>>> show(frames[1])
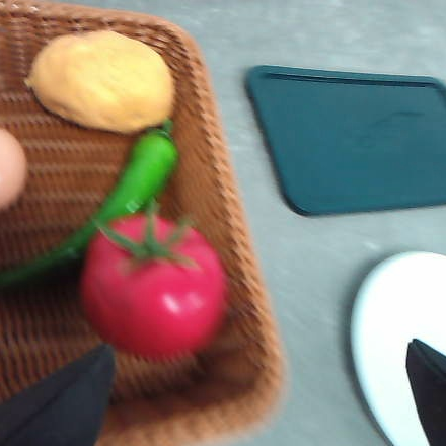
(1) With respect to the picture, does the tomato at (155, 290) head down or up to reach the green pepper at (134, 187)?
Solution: up
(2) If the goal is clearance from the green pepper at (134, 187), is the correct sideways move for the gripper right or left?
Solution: right
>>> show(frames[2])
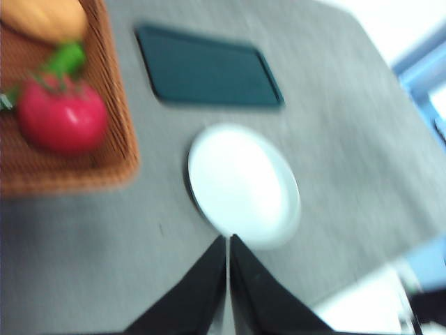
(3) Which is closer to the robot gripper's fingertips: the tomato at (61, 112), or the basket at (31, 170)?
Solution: the tomato
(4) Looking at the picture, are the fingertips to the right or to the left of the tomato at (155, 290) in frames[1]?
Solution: right
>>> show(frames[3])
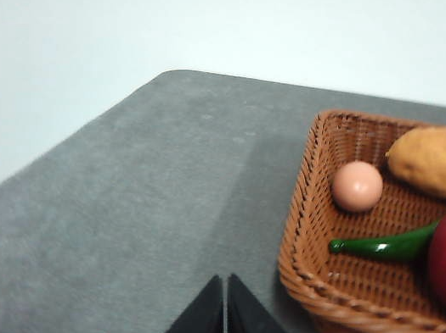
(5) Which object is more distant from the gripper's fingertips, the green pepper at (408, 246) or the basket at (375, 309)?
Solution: the green pepper
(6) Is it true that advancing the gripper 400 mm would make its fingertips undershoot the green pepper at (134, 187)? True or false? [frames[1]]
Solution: false
